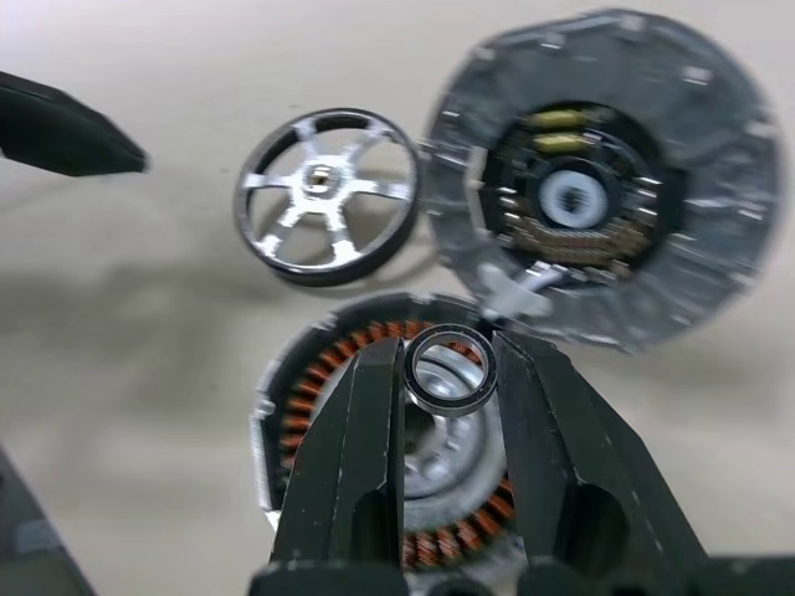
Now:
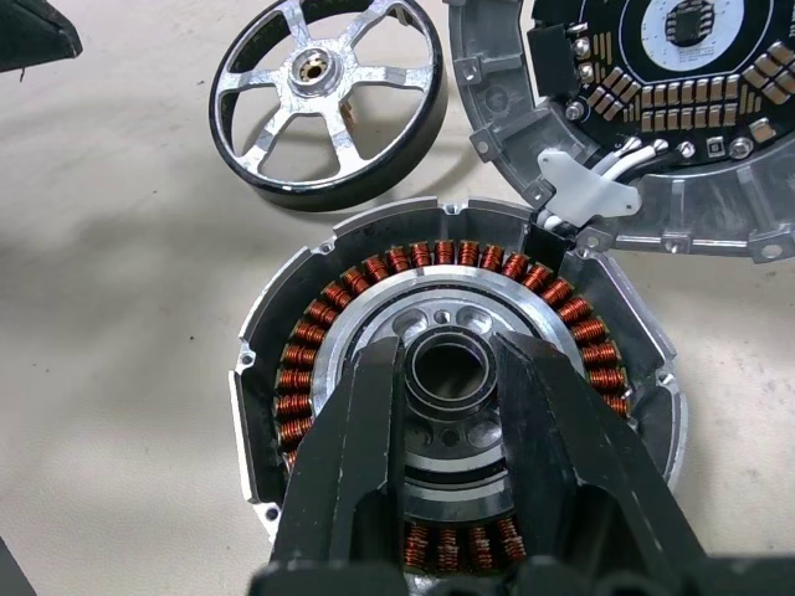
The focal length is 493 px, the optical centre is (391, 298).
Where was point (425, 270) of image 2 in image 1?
hidden
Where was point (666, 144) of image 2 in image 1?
[563, 270]
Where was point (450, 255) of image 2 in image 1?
[416, 333]
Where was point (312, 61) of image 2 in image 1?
[320, 172]
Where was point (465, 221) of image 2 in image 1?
[430, 309]
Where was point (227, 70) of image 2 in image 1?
[251, 170]
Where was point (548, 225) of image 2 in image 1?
[489, 316]
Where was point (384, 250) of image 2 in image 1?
[366, 326]
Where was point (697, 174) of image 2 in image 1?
[584, 293]
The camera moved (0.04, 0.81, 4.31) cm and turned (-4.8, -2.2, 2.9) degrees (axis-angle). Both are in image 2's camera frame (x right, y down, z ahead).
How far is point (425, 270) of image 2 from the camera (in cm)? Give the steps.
Same point in image 1: hidden, so can't triangulate
Depth by eye ≈ 12.1 cm
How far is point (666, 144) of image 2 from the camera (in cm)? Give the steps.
Same point in image 1: (563, 270)
Lens distortion: small
Corrected for the turn = (563, 270) rotated by (4.8, 2.2, -2.9) degrees = (583, 218)
Shift in x = 583 − 666 = -83 px
Pixels from centre = 583 − 391 = 192 px
Depth = (focal length × move right − pixels from centre × move ahead) / shift = (493 × 0.04 − 192 × 4.31) / (-83) = (19.72 − 827.52) / (-83) = -807.8 / (-83) = 9.7 cm
